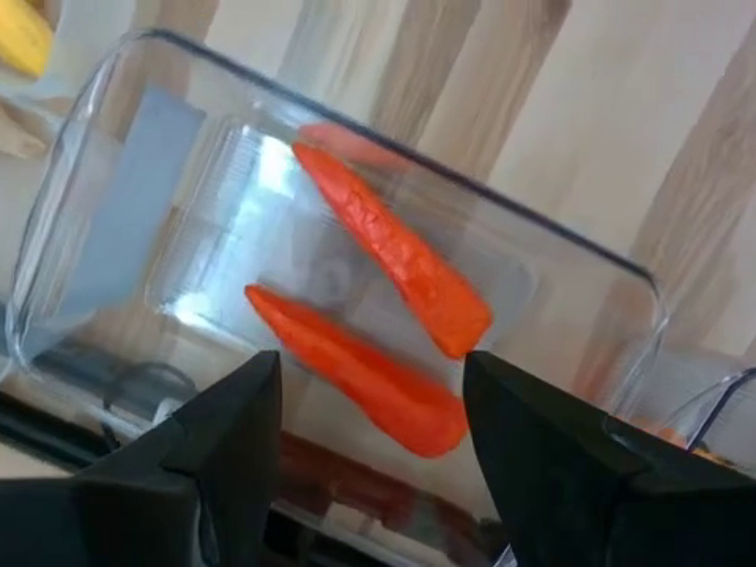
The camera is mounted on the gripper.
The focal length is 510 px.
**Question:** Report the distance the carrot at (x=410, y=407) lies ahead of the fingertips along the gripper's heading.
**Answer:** 6.0 inches

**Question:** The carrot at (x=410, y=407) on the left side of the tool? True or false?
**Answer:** False

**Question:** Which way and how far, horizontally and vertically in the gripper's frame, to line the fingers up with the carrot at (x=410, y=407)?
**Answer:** Right 1.4 inches; down 4.2 inches

